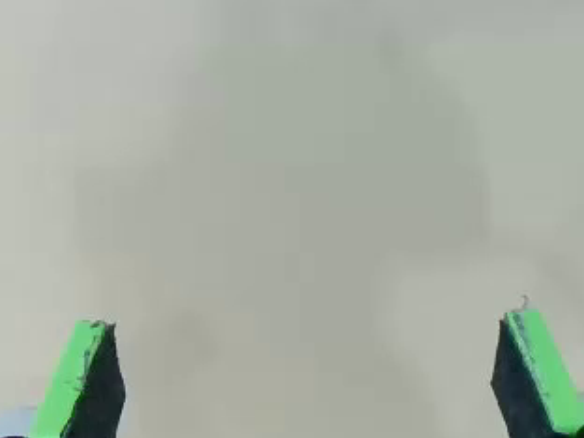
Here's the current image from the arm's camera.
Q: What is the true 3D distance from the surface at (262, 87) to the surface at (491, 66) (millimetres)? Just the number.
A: 89
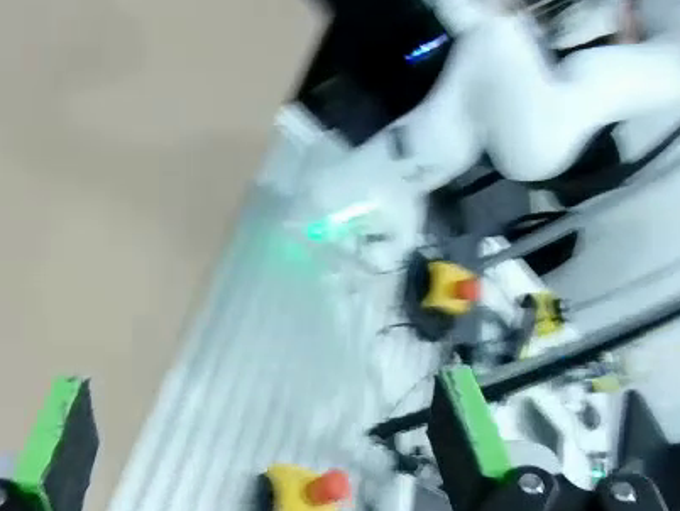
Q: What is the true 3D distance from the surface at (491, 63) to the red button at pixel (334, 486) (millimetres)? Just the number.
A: 578
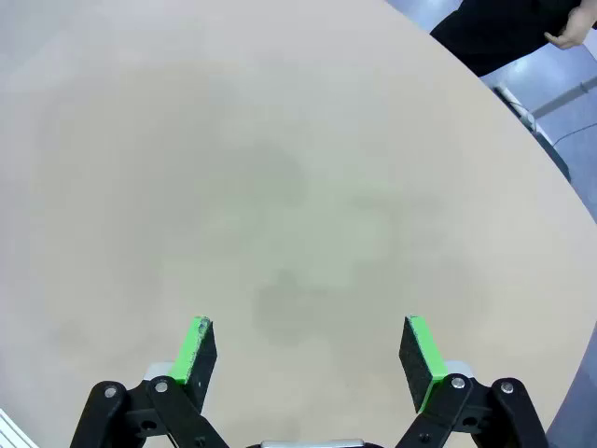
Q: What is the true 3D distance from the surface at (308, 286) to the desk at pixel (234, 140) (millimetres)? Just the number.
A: 131
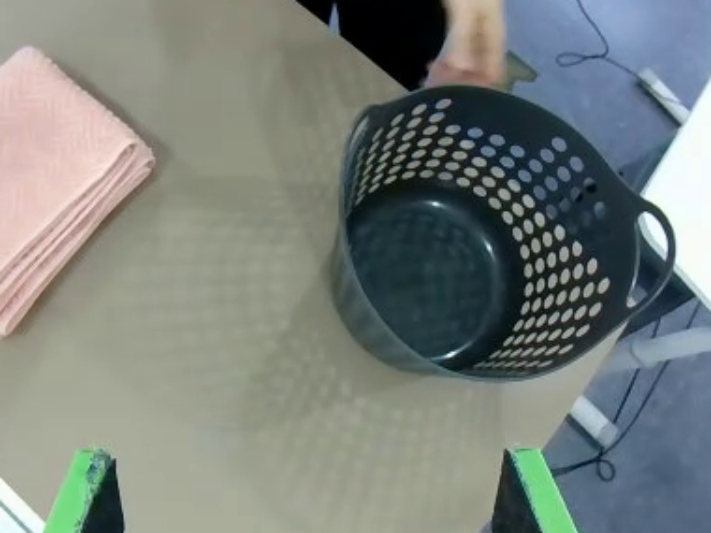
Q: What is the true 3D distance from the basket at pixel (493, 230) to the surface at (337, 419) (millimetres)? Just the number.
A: 253
